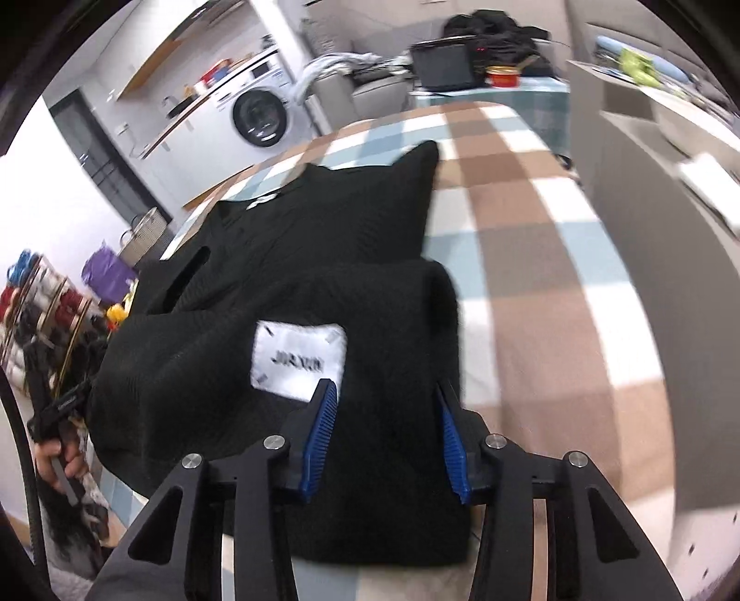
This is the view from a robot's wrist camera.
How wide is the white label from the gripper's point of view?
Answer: 44 mm
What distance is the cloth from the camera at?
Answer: 171 mm
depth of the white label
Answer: 159 mm
